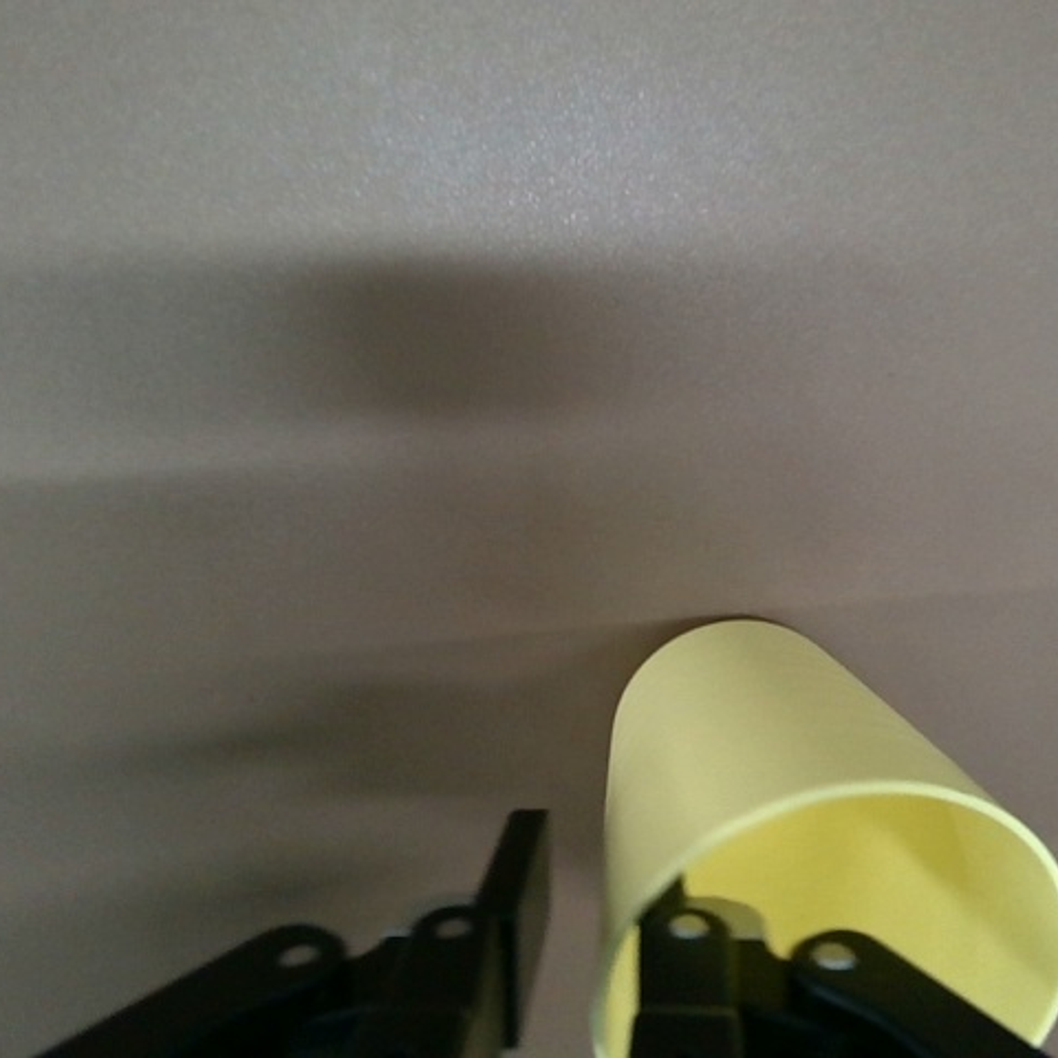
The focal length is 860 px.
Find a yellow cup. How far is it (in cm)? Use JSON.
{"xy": [765, 781], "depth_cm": 12.9}
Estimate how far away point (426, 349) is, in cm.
17.2
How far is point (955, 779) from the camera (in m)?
0.134
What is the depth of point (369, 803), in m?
0.206
